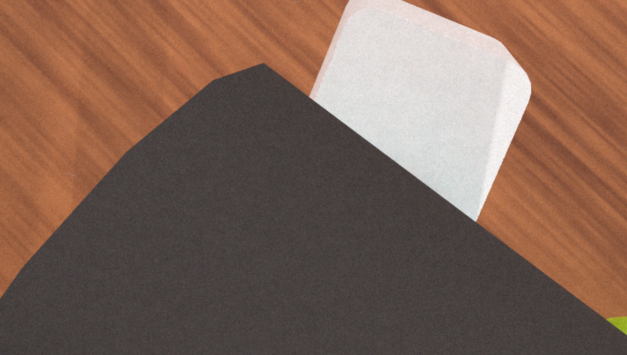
(1) Along the viewing direction, how far away is point 394,143?
A. 13.0 centimeters B. 21.9 centimeters C. 7.8 centimeters D. 36.8 centimeters
Solution: D. 36.8 centimeters
(2) how far is it point 353,179 to point 458,174
A. 25.9 centimeters B. 15.0 centimeters
Solution: B. 15.0 centimeters
(3) Along the viewing direction, how far away is point 62,42?
A. 34.6 centimeters B. 71.8 centimeters C. 8.0 centimeters D. 16.7 centimeters
Solution: B. 71.8 centimeters
(4) Point 180,60 is how far from the camera?
A. 39.8 centimeters B. 72.0 centimeters
Solution: B. 72.0 centimeters
(5) What's the distance to point 595,320 from the camera position?
A. 23.0 centimeters B. 12.1 centimeters
Solution: A. 23.0 centimeters
(6) What's the range from the camera to point 353,179?
A. 10.2 centimeters B. 22.2 centimeters
Solution: B. 22.2 centimeters
(7) What's the distance to point 57,49 from the camera position?
A. 71.6 centimeters B. 38.0 centimeters
Solution: A. 71.6 centimeters
(8) Estimate depth: point 458,174.
A. 77.7 centimeters B. 36.9 centimeters
Solution: B. 36.9 centimeters
